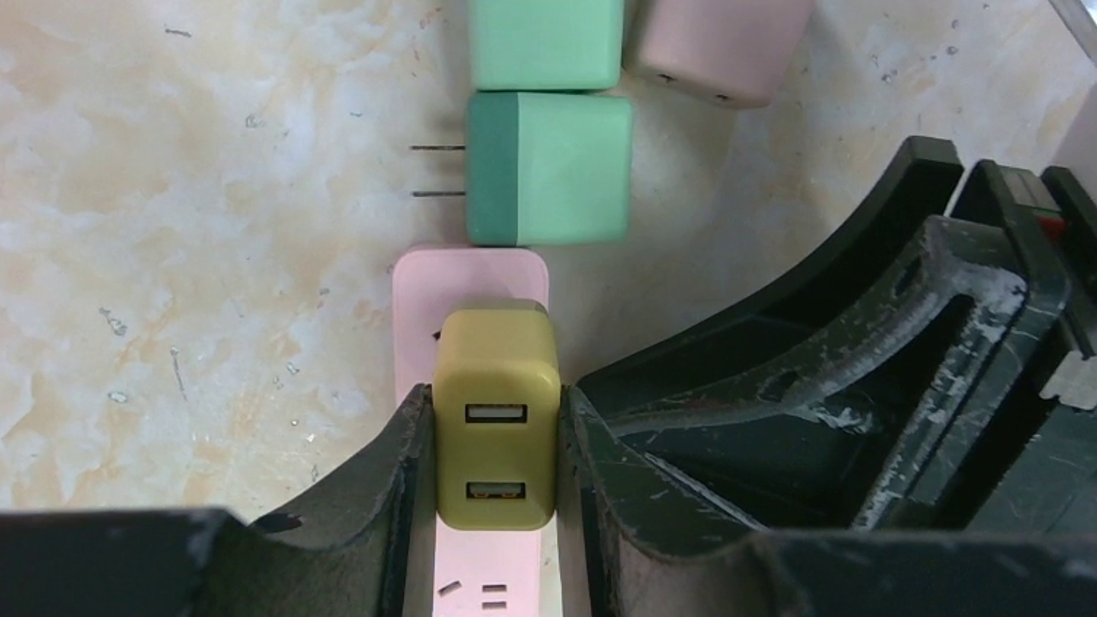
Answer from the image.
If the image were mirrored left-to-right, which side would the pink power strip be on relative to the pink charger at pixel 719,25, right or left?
right
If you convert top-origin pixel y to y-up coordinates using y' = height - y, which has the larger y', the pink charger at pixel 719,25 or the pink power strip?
the pink charger
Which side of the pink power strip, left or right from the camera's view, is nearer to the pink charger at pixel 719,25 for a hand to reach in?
right
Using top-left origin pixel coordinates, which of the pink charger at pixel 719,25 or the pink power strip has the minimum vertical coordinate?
the pink charger
